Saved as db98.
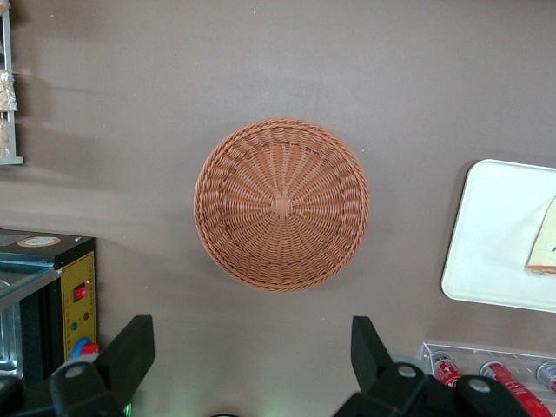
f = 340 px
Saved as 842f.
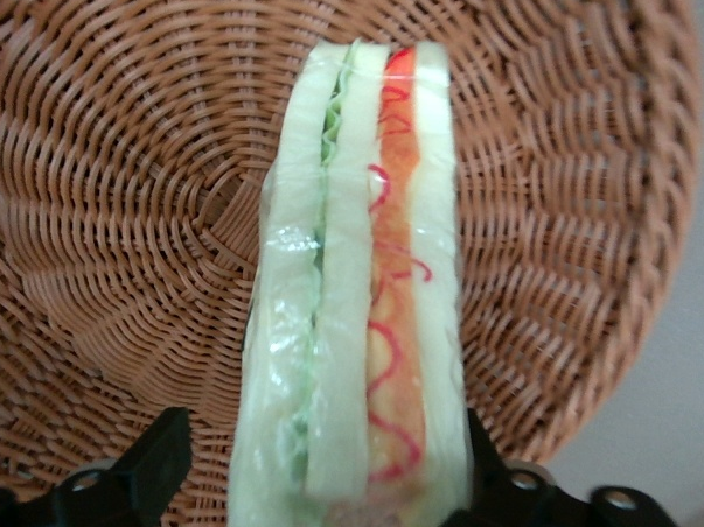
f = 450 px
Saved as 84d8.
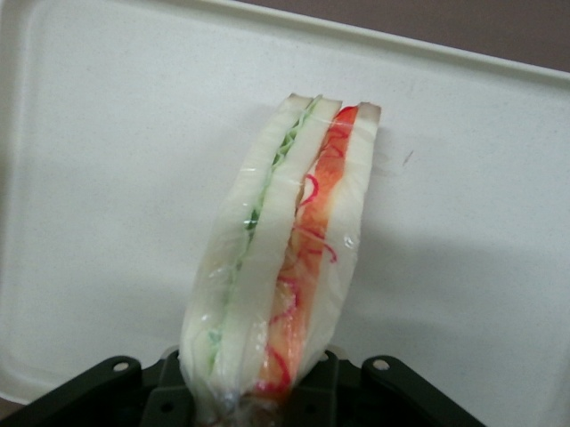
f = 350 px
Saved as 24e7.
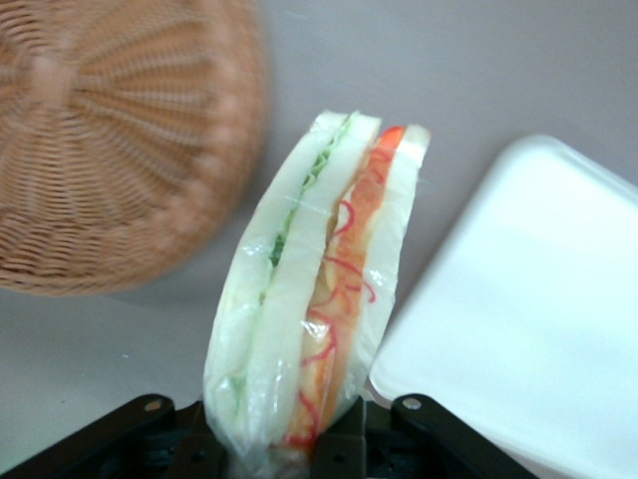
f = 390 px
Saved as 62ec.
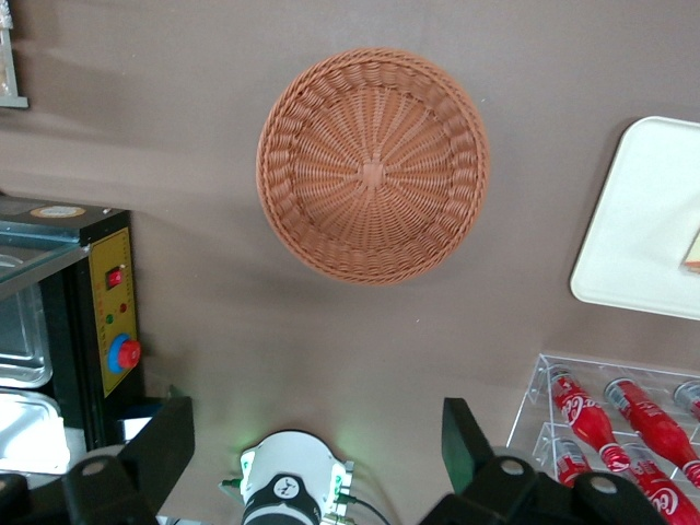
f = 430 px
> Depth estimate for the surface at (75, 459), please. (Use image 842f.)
19.2 centimetres
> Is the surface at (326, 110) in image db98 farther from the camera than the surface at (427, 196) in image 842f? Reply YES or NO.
YES
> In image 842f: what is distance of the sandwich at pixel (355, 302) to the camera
11.0 centimetres
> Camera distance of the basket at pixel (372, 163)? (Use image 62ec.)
57.0 centimetres
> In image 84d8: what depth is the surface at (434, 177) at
19.7 centimetres
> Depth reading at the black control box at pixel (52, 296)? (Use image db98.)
51.6 centimetres
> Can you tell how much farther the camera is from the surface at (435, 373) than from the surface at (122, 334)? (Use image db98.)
50.1 centimetres
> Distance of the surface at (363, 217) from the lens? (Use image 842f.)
11.9 centimetres
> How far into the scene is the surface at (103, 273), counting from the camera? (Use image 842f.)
19.1 centimetres
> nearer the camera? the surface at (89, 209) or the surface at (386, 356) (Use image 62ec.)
the surface at (89, 209)
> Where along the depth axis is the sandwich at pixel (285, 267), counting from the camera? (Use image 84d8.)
11.3 centimetres
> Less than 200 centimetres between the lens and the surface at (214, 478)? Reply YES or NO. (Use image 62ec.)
YES
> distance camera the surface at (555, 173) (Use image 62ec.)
57.9 centimetres
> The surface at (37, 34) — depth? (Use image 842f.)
16.4 centimetres
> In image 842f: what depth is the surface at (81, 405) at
20.1 centimetres
